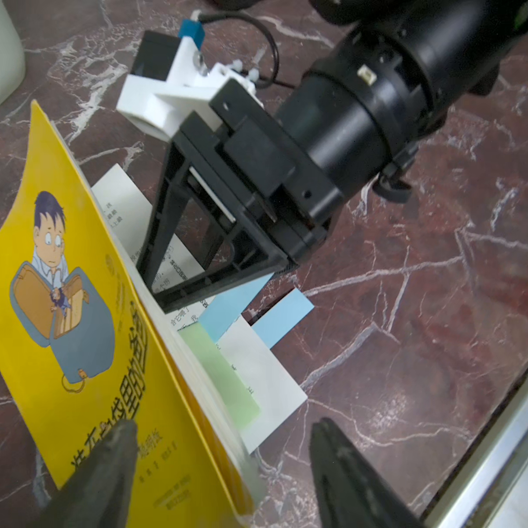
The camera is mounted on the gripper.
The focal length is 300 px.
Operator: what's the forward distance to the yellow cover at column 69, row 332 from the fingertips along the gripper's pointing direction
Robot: About 7.0 cm.
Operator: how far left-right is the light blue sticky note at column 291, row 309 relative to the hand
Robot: It comes to 5.4 cm right.
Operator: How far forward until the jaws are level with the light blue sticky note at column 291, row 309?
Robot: Roughly 12.6 cm ahead of the tips.
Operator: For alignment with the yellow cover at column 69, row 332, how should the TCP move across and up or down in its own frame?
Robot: The gripper should go 8.6 cm left and 2.0 cm down.
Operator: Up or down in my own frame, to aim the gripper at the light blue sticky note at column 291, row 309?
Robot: Go down.
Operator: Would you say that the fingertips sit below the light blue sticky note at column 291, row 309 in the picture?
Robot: Yes.
